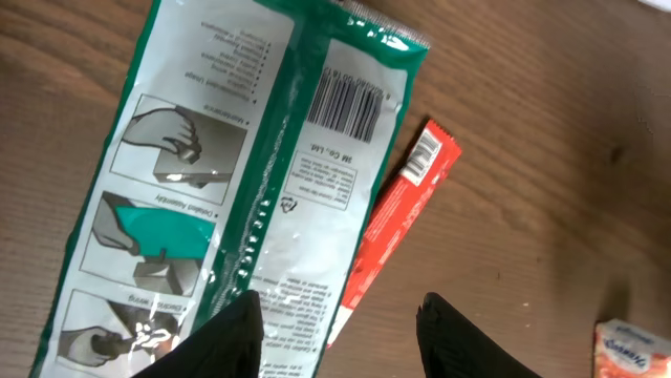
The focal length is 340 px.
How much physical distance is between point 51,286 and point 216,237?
0.08m

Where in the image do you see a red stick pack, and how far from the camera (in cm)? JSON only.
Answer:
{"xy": [398, 219], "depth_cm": 20.8}

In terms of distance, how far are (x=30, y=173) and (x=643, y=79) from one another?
41.9cm

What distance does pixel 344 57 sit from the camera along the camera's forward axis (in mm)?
181

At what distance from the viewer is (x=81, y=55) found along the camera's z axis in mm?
158

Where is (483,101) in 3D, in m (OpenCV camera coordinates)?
(0.099, -0.060, 0.230)

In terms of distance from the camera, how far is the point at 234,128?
16.5 cm

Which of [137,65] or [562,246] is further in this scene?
[562,246]

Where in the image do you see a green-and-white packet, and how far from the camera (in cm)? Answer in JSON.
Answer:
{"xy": [241, 180], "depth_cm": 16.8}

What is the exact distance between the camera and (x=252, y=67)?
0.17 m

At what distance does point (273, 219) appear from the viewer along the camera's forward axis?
17.5 centimetres

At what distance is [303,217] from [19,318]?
143 millimetres

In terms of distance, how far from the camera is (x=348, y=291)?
0.20 metres

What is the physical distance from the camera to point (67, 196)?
162 mm

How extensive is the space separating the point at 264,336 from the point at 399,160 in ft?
0.42

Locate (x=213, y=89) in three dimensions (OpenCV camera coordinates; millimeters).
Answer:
(-59, -47, 161)

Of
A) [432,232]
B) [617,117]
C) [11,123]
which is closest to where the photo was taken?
[11,123]

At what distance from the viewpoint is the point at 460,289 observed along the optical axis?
0.24m

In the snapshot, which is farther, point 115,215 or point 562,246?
point 562,246
